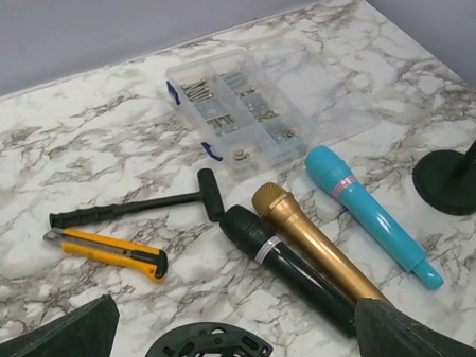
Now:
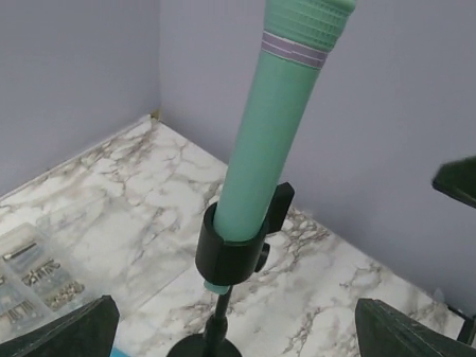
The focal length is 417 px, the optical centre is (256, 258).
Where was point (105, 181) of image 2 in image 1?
[305, 38]
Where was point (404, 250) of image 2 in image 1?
out of view
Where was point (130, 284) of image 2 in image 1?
[321, 126]
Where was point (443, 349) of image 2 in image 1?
on the gripper
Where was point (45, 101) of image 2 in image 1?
out of view
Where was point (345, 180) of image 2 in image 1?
out of view
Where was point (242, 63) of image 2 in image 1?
out of view
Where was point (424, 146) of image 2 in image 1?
out of view
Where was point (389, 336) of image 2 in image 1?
on the gripper
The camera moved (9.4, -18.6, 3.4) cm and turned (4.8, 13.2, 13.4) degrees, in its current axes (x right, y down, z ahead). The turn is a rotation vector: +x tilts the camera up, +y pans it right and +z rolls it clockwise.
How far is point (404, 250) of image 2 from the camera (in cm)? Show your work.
Match in image 1: out of view, so can't triangulate
Estimated depth ≈ 73.6 cm
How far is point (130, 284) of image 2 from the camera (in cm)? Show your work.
Match in image 1: (321, 126)
Lens distortion: small
Without the rotation = (321, 126) rotated by (-4.8, -13.2, -13.4) degrees = (197, 163)
Parallax in y = 163 − 284 = -121 px
Pixels from centre = 163 − 258 = -95 px
Depth = (focal length × move down − pixels from centre × move ahead) / parallax = (417 × (-18.6) − (-95) × 3.4) / (-121) = (-7756.2 − (-323)) / (-121) = -7433.2 / (-121) = 61.4 cm
